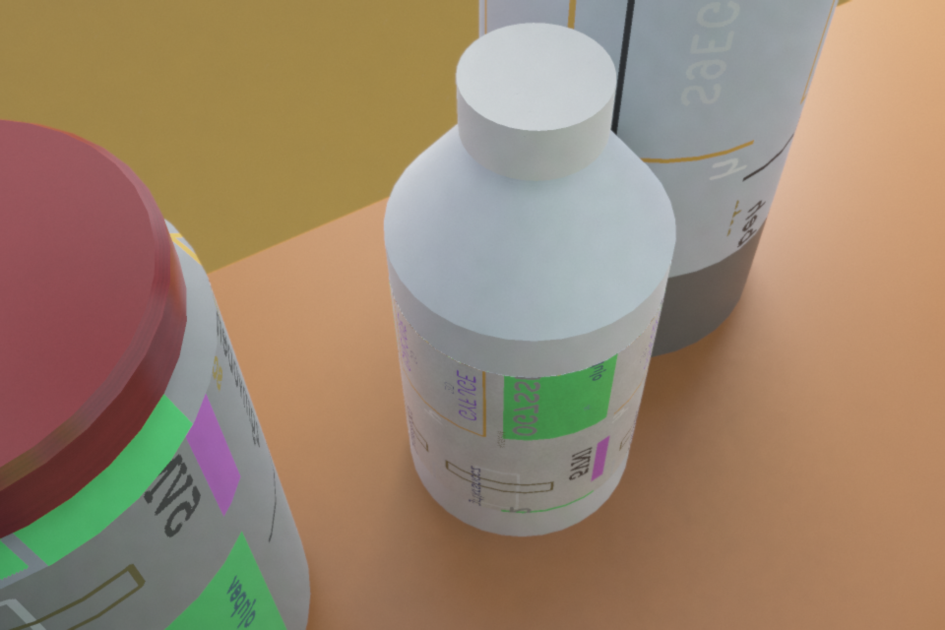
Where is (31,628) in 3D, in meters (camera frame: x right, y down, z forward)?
(-0.070, 0.050, 0.166)

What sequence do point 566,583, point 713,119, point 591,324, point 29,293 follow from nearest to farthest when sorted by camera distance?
1. point 29,293
2. point 591,324
3. point 713,119
4. point 566,583

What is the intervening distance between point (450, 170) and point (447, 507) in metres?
0.115

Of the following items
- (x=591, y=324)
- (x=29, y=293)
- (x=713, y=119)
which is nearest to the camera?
(x=29, y=293)

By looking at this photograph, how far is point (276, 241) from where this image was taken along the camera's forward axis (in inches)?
60.82

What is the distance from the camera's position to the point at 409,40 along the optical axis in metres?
1.809

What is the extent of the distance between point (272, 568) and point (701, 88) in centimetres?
14.2

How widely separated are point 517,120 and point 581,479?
0.112 metres

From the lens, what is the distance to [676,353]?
1.055 ft

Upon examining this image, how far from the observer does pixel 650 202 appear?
0.718 ft

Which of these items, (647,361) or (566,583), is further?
(566,583)

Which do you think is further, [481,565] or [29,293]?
[481,565]

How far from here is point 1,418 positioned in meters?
0.147

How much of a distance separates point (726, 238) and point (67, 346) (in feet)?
0.606

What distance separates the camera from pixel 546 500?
0.885 feet

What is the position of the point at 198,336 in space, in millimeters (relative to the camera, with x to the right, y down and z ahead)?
(-46, 4, 176)

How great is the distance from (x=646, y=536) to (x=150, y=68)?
1.675 m

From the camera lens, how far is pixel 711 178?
0.849 ft

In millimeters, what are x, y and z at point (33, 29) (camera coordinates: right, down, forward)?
(-775, -505, 1841)

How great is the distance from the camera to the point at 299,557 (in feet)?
0.850

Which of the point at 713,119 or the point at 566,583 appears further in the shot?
the point at 566,583

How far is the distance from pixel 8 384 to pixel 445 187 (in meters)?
0.093

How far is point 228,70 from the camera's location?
5.807ft
